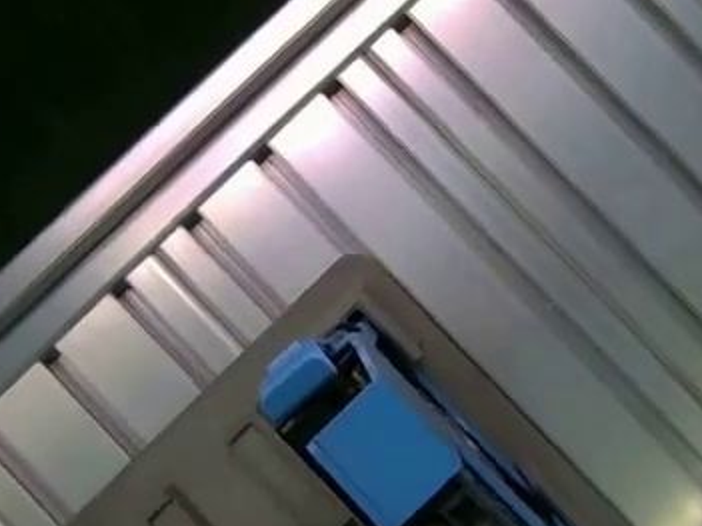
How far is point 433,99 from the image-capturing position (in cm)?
32.4

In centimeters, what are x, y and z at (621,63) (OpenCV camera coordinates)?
(11.3, -8.3, 31.8)

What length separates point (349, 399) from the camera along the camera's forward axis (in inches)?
6.73

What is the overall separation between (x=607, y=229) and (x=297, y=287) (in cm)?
13.0

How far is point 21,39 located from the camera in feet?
3.797

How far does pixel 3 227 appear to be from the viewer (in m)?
1.158

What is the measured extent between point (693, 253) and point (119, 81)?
990 mm

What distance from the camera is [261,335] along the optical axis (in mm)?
321

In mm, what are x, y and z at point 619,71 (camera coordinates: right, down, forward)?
(112, -80, 318)

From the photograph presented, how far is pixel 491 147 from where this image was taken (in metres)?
0.322

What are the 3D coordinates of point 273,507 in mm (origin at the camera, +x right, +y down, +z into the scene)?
(-30, 95, 316)

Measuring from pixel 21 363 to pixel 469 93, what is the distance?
213mm

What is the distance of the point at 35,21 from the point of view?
1156 millimetres

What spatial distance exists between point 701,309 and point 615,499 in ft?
0.280

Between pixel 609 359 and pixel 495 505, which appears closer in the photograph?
pixel 495 505

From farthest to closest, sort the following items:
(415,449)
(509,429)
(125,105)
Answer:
(125,105) → (509,429) → (415,449)

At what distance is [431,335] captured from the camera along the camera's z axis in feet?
1.036

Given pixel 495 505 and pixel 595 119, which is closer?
pixel 495 505

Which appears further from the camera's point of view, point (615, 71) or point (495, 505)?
point (615, 71)

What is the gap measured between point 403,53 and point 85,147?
92.0 cm

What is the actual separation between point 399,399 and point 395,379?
18 mm

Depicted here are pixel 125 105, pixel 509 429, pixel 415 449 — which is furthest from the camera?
pixel 125 105

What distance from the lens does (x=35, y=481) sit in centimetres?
33.3
